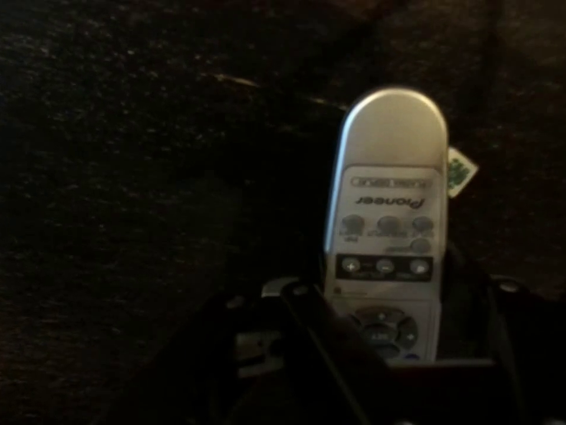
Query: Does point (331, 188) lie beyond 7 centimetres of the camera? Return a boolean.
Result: True
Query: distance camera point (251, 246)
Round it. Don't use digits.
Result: Twenty centimetres.
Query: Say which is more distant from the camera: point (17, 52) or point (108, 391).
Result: Point (108, 391).
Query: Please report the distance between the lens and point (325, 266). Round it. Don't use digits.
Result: Sixteen centimetres.
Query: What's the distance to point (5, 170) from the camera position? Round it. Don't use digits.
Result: Nineteen centimetres.
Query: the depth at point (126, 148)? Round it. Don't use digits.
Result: Nineteen centimetres.
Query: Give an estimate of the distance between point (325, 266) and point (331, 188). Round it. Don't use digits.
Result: Three centimetres.
